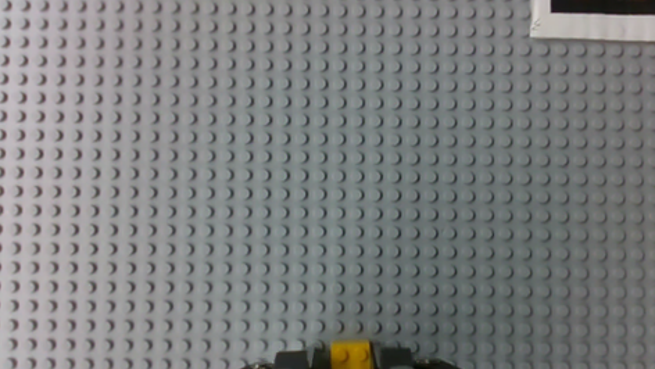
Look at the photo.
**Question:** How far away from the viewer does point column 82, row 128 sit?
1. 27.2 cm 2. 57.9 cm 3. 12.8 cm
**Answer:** 1.

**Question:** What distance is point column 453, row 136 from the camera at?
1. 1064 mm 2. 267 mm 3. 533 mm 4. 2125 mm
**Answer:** 2.

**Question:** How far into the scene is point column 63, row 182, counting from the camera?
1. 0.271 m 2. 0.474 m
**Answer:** 1.

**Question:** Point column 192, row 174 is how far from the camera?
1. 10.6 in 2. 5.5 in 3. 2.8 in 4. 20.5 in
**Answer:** 1.

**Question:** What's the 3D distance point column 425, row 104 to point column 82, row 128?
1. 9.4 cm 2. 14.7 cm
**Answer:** 2.

